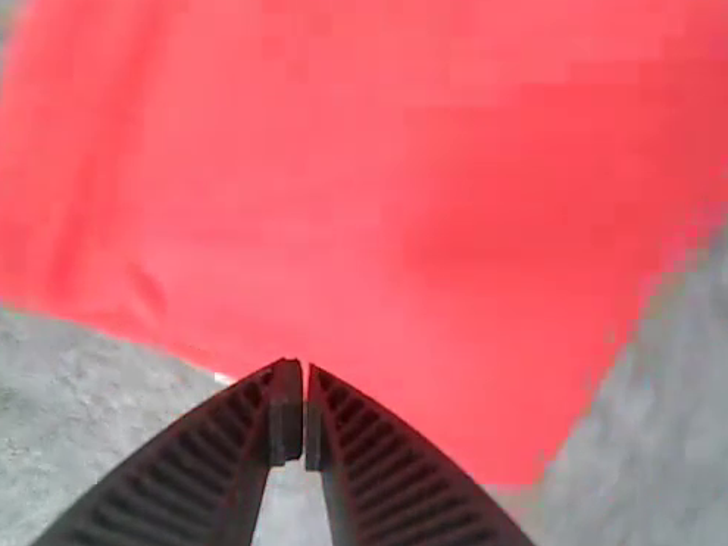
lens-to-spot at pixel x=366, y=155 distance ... 17.7 cm
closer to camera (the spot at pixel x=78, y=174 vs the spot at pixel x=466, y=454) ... the spot at pixel x=78, y=174
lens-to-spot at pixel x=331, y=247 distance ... 18.8 cm
